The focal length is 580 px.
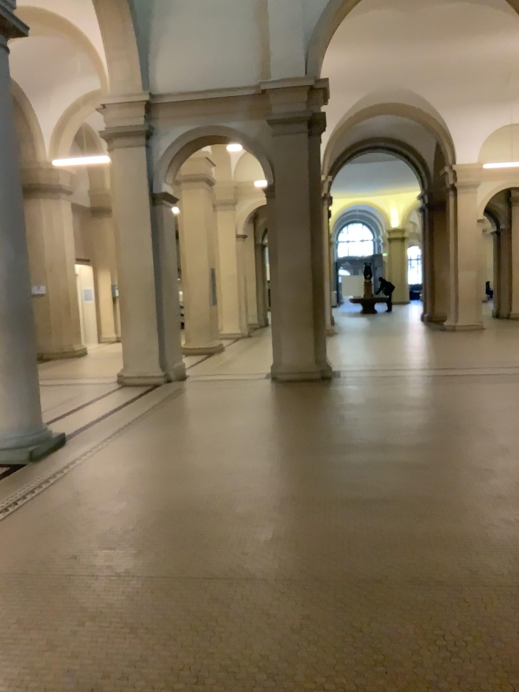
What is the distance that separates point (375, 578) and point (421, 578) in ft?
0.77

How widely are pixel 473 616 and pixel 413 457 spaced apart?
2327mm

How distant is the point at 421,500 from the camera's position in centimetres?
405

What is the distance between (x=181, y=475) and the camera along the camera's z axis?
15.5 feet

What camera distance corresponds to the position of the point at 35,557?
3.41 metres

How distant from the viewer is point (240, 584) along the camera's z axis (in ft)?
9.90

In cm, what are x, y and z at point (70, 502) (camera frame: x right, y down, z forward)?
(-138, 120, 424)

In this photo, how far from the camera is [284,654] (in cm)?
245

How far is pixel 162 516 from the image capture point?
392cm

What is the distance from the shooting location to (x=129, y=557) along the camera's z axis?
3.36m

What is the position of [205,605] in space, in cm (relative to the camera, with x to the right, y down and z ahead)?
(-26, 131, 283)

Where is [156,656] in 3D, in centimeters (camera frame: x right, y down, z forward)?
(-43, 135, 246)

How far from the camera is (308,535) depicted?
3561mm

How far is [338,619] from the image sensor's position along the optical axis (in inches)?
105
